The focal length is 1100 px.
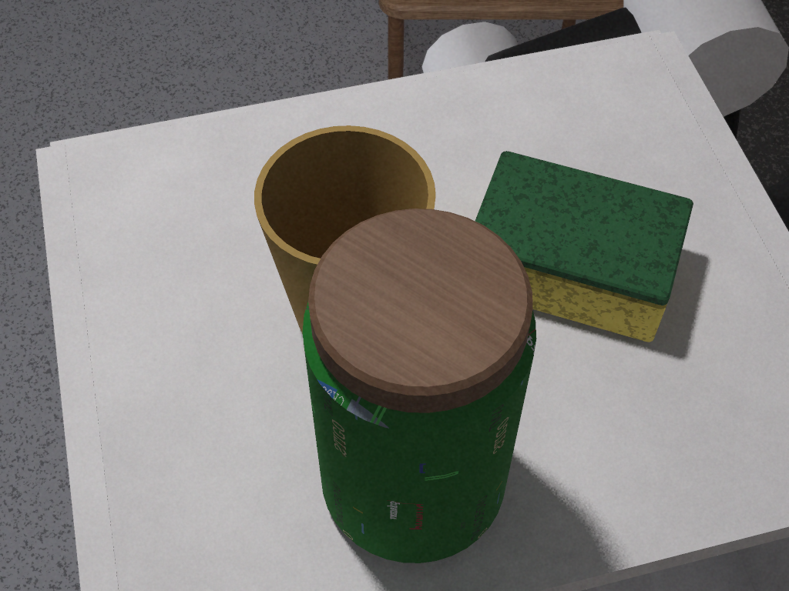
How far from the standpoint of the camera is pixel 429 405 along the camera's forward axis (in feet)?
1.09

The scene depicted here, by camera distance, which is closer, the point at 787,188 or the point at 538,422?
the point at 538,422

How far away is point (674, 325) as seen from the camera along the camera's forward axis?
50.6 cm

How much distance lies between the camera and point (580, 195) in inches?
19.69

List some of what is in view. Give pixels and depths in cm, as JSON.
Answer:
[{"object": "jar", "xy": [418, 379], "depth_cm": 32.7}]

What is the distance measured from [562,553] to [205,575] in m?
0.14

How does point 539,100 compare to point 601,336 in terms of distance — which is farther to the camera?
point 539,100

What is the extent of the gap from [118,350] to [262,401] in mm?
72

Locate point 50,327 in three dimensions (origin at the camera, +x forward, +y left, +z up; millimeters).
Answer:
(2030, 637, -59)

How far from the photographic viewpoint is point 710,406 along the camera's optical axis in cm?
48.3

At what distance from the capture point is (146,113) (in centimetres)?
232.7

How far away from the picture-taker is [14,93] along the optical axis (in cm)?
235.8

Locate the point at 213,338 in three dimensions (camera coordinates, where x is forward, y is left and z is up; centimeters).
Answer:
(50.2, 8.3, -2.0)

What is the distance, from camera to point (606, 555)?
1.460 ft

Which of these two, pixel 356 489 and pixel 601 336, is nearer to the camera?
pixel 356 489

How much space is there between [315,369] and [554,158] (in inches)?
10.03

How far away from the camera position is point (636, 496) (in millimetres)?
459

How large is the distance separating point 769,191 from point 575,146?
0.80 m
